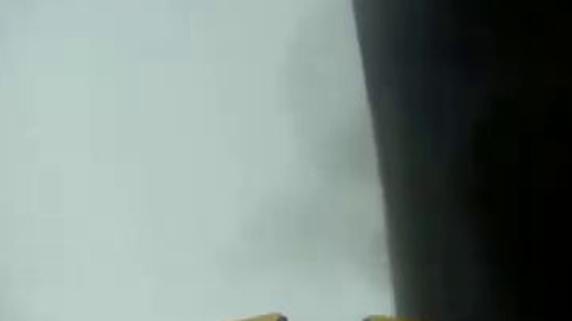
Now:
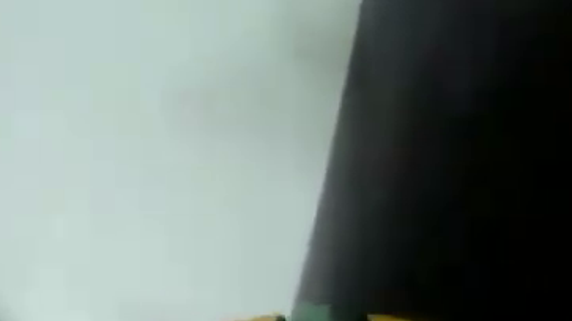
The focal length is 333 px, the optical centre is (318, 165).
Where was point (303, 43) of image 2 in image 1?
[347, 128]
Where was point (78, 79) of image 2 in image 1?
[135, 220]
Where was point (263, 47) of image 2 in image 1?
[311, 145]
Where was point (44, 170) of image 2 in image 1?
[123, 312]
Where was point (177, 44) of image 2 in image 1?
[225, 165]
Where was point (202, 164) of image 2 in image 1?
[284, 274]
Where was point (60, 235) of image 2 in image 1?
out of view
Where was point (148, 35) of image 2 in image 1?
[194, 163]
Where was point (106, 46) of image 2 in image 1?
[155, 183]
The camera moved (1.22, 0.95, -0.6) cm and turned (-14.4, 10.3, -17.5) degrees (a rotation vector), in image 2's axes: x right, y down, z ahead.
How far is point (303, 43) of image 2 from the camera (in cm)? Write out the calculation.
Match in image 1: (347, 128)
Lens distortion: too large to triangulate
Estimated depth ≈ 42.3 cm
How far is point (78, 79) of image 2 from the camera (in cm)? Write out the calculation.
Match in image 1: (135, 220)
Lens distortion: too large to triangulate
Estimated depth ≈ 42.4 cm
